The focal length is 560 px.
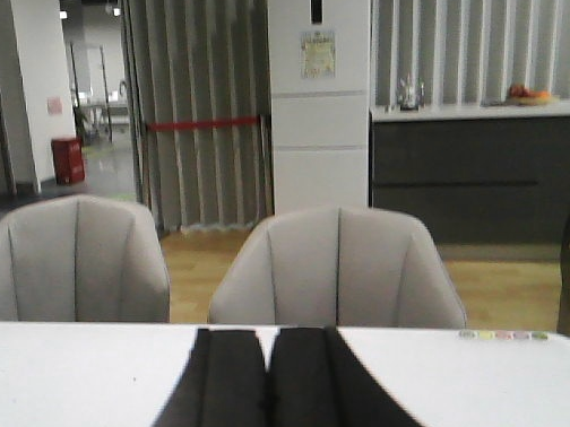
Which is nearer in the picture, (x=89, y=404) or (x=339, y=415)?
(x=339, y=415)

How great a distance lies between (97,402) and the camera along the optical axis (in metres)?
0.764

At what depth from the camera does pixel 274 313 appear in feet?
3.698

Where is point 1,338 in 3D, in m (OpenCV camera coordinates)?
(-0.496, 0.219, 0.959)

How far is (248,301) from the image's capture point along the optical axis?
3.590 feet

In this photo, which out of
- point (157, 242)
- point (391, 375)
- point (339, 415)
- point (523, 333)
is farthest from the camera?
point (157, 242)

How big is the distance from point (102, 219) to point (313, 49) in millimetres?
2277

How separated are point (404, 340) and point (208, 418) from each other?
2.882 feet

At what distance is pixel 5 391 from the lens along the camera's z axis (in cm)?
79.6

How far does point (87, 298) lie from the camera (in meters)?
1.296

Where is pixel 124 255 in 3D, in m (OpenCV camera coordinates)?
(-0.366, 0.097, 1.257)

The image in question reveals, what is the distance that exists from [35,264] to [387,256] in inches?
31.70

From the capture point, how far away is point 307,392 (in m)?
0.096

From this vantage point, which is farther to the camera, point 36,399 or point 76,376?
point 76,376

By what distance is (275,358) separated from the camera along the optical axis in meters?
0.106

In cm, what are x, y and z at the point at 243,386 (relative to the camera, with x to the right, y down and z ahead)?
(-0.7, 2.9, 9.3)

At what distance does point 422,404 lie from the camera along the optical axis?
2.455ft

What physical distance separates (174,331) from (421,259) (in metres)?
0.479

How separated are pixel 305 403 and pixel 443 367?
807 millimetres

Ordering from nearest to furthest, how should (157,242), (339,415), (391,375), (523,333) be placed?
(339,415), (391,375), (523,333), (157,242)

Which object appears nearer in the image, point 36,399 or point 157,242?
point 36,399

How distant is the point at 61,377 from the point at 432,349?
0.573 meters

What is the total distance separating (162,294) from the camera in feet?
3.865
